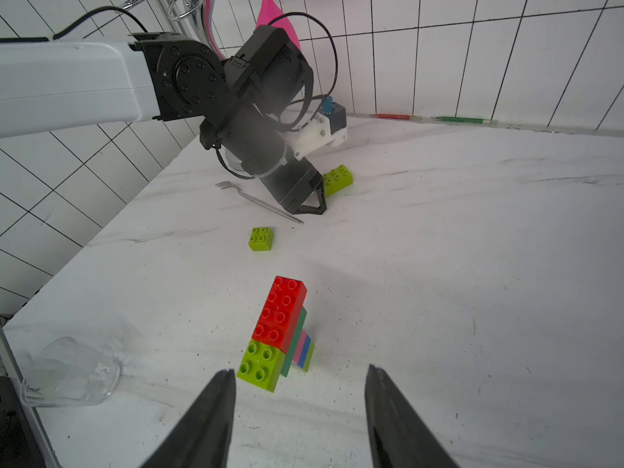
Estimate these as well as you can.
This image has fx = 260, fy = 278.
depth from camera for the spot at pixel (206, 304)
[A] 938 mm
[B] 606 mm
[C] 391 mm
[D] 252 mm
C

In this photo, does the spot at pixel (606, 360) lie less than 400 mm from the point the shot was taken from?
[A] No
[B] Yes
B

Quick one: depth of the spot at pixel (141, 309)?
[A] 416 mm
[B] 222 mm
A

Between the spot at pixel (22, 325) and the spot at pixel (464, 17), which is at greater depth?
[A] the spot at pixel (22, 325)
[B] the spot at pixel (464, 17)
A

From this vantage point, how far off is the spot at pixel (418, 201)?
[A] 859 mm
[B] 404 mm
B

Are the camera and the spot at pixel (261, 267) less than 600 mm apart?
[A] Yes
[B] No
A

